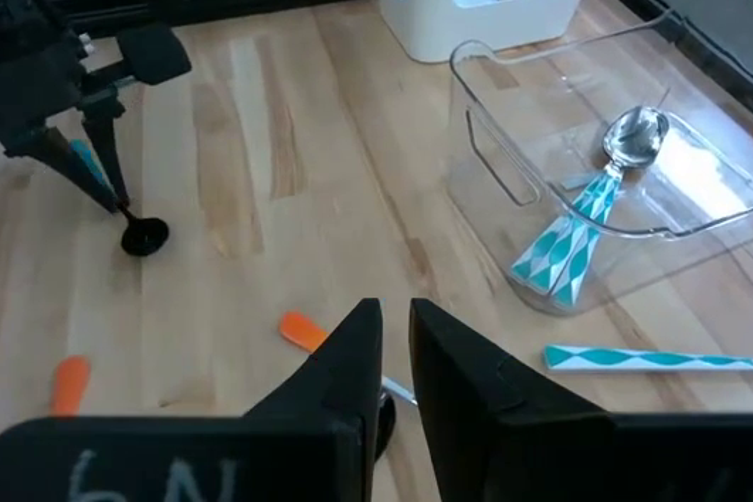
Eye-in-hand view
Determine the left-right offset of the spoon at [550, 267] from the fingertips. Report lengths in cm. 11.4 centimeters to the right
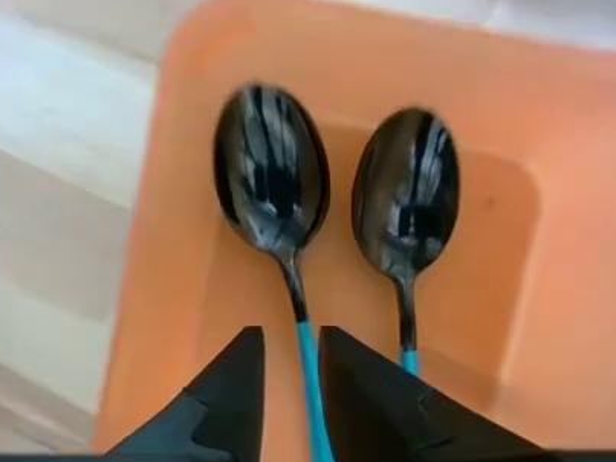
Determine the left-right offset of the orange bin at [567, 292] from the fingertips. Report lengths in cm. 9.8 centimeters to the right
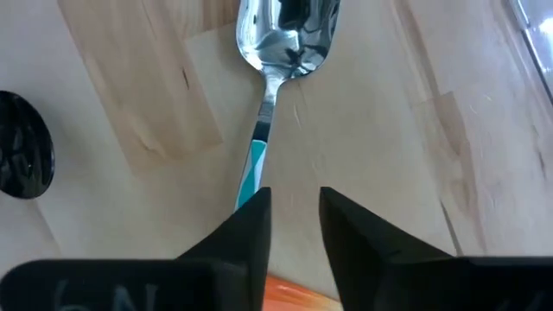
Determine the left-right offset of the light blue handle at [251, 182] from the fingertips. Report lengths in cm. 2.1 centimeters to the left
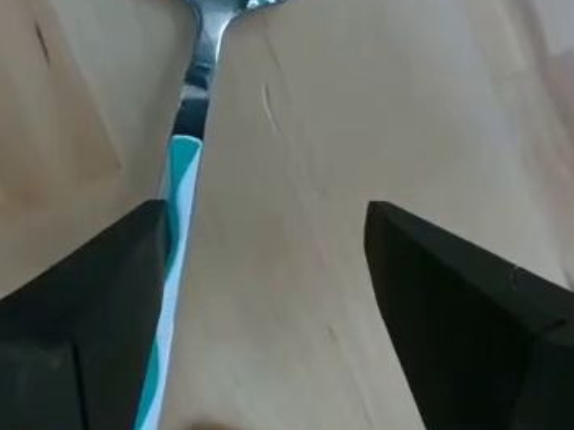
Determine the left-right offset of the light blue handle from the fingertips. Report lengths in cm. 1.9 centimeters to the left
